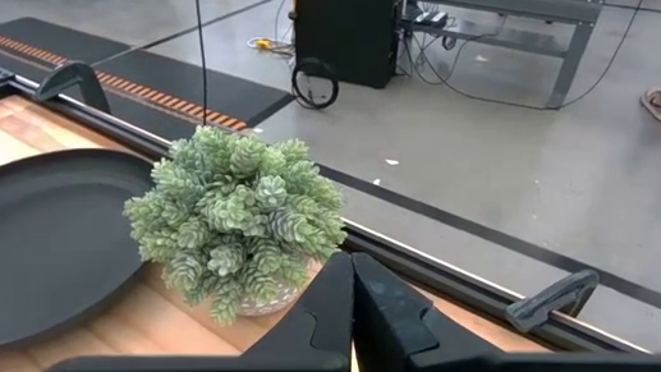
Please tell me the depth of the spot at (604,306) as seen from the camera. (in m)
1.34 m
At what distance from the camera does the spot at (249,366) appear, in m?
0.03 m
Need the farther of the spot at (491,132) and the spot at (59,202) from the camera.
The spot at (491,132)
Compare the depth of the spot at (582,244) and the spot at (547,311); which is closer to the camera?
The spot at (547,311)
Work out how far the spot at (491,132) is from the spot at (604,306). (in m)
1.04 m
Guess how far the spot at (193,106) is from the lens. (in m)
2.28 m
